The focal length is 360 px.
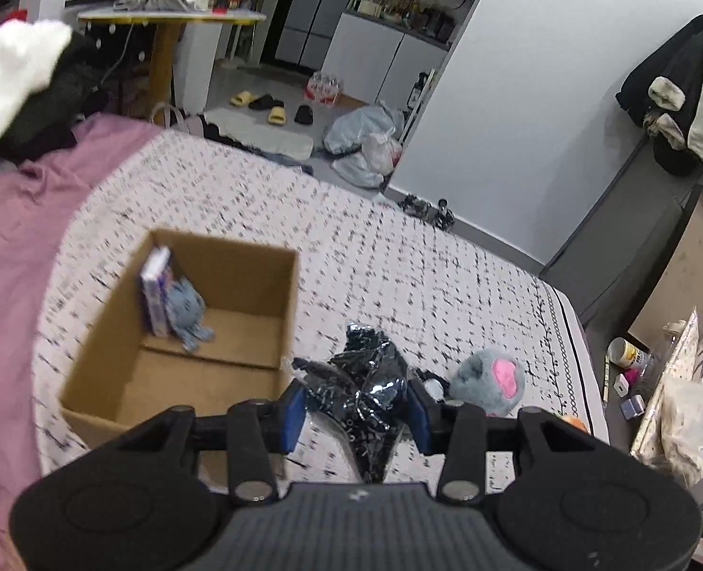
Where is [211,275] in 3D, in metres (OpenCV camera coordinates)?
(-0.137, -0.010, 0.329)

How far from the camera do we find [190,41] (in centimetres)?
119.6

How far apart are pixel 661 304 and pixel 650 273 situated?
0.077 m

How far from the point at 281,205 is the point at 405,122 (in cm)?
130.6

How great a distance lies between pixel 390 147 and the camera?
1.486 metres

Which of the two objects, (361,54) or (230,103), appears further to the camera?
(361,54)

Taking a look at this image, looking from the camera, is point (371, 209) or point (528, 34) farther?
point (528, 34)

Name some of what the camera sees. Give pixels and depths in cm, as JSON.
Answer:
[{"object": "cardboard box", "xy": [181, 338], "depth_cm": 30.3}, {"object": "booklet", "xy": [154, 297], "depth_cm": 27.8}, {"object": "small blue plush", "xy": [188, 314], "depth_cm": 30.6}, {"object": "bedspread", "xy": [410, 281], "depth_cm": 51.2}]

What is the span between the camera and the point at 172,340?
12.14 inches

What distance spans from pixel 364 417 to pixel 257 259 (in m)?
0.229

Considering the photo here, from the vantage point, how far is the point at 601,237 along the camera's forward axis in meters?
1.232

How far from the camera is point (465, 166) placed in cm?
140.9

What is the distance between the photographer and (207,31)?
1.250 m

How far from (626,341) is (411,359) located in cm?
59.9

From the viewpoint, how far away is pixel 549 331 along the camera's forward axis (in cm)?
54.8

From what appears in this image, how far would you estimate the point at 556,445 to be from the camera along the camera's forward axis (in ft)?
0.250

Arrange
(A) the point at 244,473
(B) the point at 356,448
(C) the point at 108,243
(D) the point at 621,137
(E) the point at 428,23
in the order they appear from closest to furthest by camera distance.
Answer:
(A) the point at 244,473 → (B) the point at 356,448 → (C) the point at 108,243 → (D) the point at 621,137 → (E) the point at 428,23

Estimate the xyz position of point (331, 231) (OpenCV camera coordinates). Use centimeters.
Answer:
(-3.1, -8.2, 53.4)
